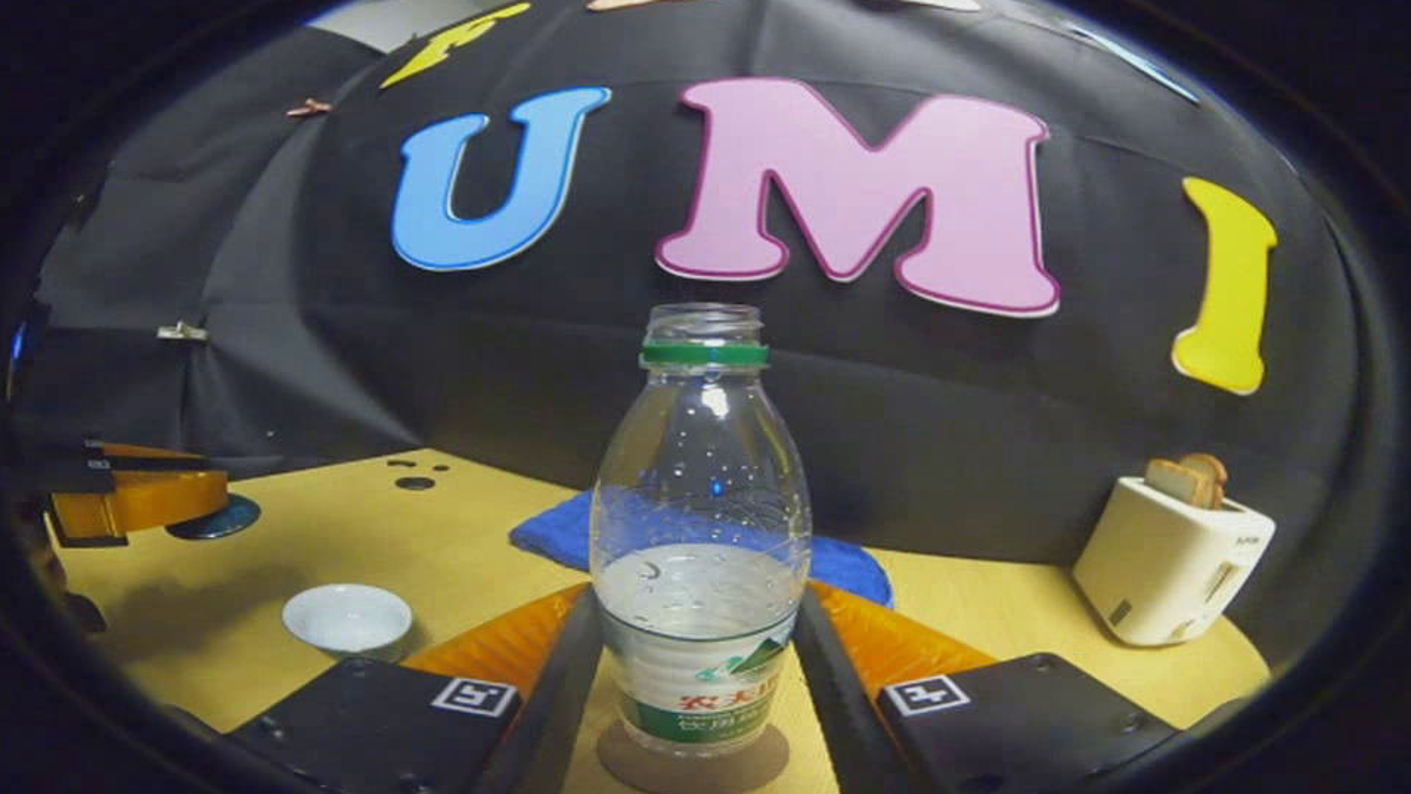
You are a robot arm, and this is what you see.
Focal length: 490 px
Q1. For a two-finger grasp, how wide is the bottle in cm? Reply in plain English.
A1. roughly 5.8 cm

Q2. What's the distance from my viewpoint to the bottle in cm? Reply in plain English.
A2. Roughly 11.4 cm.

